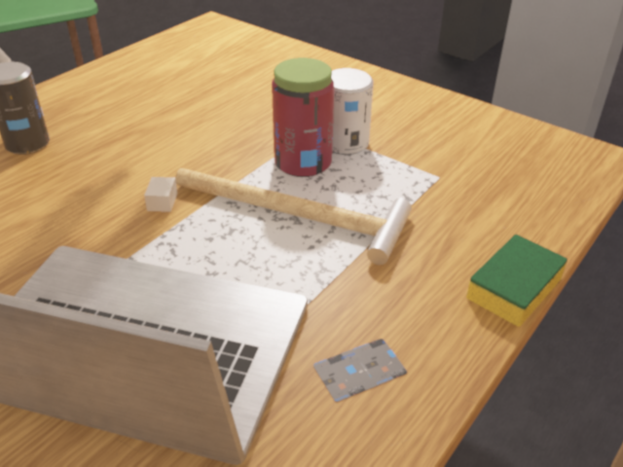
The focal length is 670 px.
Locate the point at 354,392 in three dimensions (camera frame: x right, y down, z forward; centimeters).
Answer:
(4.4, 16.2, 68.1)

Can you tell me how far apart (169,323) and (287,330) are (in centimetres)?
12.9

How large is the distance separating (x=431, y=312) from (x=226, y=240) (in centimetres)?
27.7

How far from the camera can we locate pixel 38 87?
1.183m

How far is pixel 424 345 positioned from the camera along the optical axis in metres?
0.731

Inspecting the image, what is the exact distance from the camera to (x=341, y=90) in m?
0.953

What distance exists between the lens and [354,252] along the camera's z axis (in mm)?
847

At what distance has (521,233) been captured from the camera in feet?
2.889

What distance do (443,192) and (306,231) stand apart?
0.705ft

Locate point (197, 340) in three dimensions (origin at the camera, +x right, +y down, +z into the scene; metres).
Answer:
(-0.079, 0.073, 0.464)

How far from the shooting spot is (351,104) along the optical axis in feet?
3.159

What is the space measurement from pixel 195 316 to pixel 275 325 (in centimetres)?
9.1

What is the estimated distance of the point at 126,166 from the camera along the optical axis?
3.261ft

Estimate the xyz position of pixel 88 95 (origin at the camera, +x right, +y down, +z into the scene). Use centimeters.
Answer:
(-38.4, -23.7, 116.0)

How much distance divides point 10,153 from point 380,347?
651 mm

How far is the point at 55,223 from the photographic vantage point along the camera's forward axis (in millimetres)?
890

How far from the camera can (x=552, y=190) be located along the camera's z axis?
958 mm

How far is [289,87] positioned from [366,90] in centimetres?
13.2
